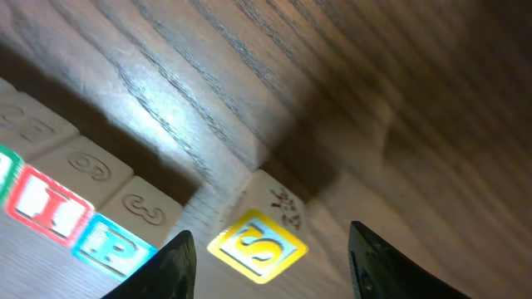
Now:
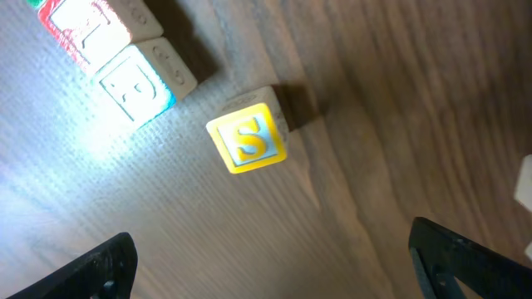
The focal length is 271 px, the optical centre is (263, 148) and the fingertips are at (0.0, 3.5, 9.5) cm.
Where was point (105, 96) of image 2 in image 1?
[91, 261]
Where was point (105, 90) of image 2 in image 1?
[89, 256]
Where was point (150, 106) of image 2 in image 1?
[133, 260]
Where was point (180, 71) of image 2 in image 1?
[159, 207]
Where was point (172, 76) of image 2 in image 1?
[149, 220]
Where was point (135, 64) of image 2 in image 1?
[105, 228]
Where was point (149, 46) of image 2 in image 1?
[117, 200]
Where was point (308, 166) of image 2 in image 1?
[325, 254]
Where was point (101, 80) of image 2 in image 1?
[81, 248]
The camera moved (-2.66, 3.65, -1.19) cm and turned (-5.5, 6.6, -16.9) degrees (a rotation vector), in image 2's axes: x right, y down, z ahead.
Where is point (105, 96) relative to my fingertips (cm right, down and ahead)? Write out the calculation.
Same point in image 1: (91, 261)
Lens distortion: small
With the camera's turn undone = (91, 261) rotated by (5.5, -6.6, 16.9) degrees = (25, 178)
Disparity in y = 178 - 96 = 82 px
Pixels from centre = 178 - 148 = 30 px
Depth = (focal length × move down - pixels from centre × move ahead) / disparity = (271 × 3.65 - 30 × (-1.19)) / 82 = (989.15 - (-35.7)) / 82 = 1024.85 / 82 = 12.5 cm
Right of the camera = (x - centre x) × depth / focal length = (105 - 263) × 12.5 / 271 = -7.3 cm
Down from the camera = (y - centre y) × depth / focal length = (96 - 148) × 12.5 / 271 = -2.4 cm
From the fingertips = (right, down, depth) - fingertips = (-7.3, -2.4, 12.5) - (0.0, 3.5, 9.5) = (-7.3, -5.9, 3.0) cm
Would closing now pinch that exact spot? no
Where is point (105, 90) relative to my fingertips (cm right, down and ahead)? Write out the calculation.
Same point in image 1: (89, 256)
Lens distortion: small
With the camera's turn undone = (89, 256) rotated by (5.5, -6.6, 16.9) degrees = (24, 173)
Disparity in y = 173 - 90 = 83 px
Pixels from centre = 173 - 148 = 25 px
Depth = (focal length × move down - pixels from centre × move ahead) / disparity = (271 × 3.65 - 25 × (-1.19)) / 83 = (989.15 - (-29.75)) / 83 = 1018.9 / 83 = 12.3 cm
Right of the camera = (x - centre x) × depth / focal length = (105 - 263) × 12.3 / 271 = -7.2 cm
Down from the camera = (y - centre y) × depth / focal length = (90 - 148) × 12.3 / 271 = -2.6 cm
From the fingertips = (right, down, depth) - fingertips = (-7.2, -2.6, 12.3) - (0.0, 3.5, 9.5) = (-7.2, -6.1, 2.8) cm
Would closing now pinch that exact spot? no
